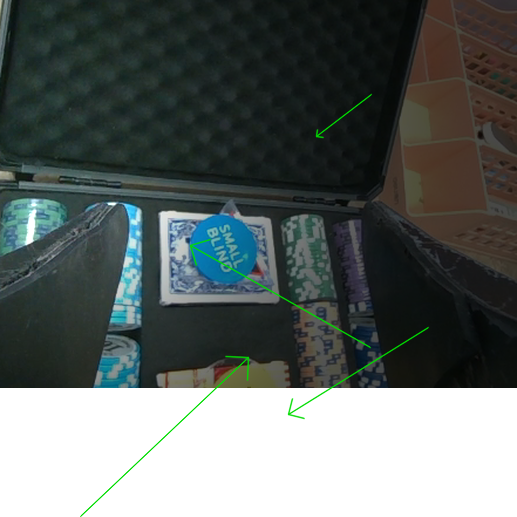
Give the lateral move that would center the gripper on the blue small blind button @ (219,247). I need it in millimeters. left 27 mm
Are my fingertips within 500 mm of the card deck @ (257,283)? yes
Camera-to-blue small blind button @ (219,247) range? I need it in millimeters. 354 mm
